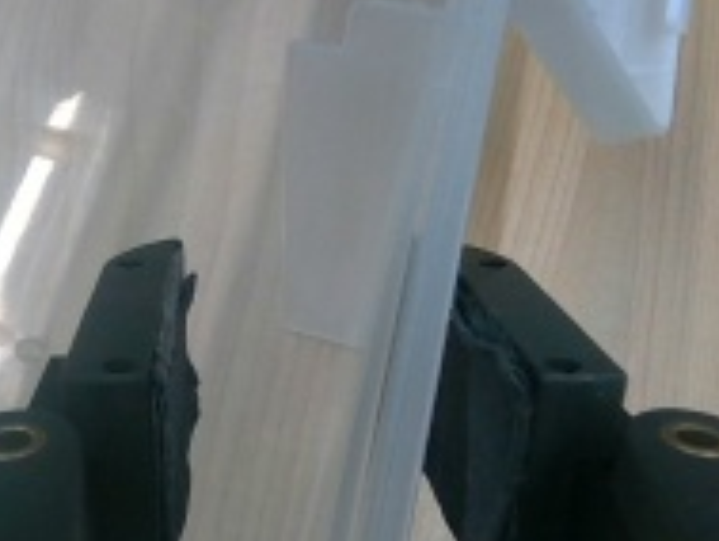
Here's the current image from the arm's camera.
Query: Estimate the camera's range to the point at (564, 360). (in millimetres)
Result: 82mm.
Query: I need the actual distance from the point at (439, 249) to the point at (633, 420), not the on-screen one. (in millimetres)
Result: 26mm.
Query: Kindly provide the distance between the point at (150, 474) and the point at (648, 375). (in millimetres)
Result: 138mm.
Query: How far into the scene is the point at (633, 420), counting from the camera? (in millimetres)
Result: 81mm.
Query: what depth is the point at (439, 249) at
(in millimetres)
Result: 90mm.
